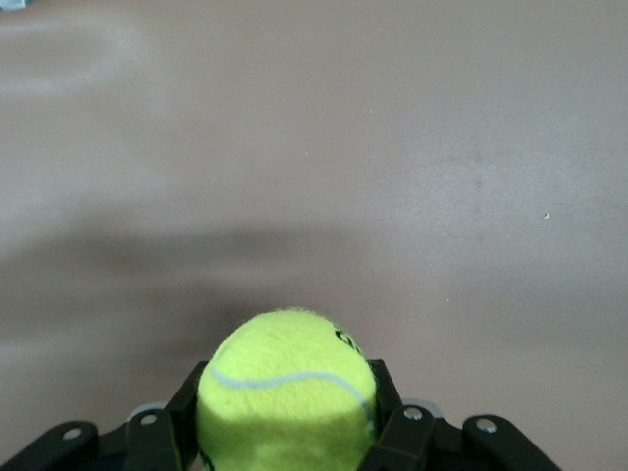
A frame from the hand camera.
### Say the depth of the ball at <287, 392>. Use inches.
The ball at <287, 392> sits about 4.4 in away.

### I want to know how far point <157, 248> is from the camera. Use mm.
Point <157, 248> sits about 347 mm away.

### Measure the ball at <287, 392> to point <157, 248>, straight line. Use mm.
276 mm

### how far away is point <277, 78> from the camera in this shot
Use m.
0.328 m.

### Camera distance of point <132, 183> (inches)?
Around 13.7 in.

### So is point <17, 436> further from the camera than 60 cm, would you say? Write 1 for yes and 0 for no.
0

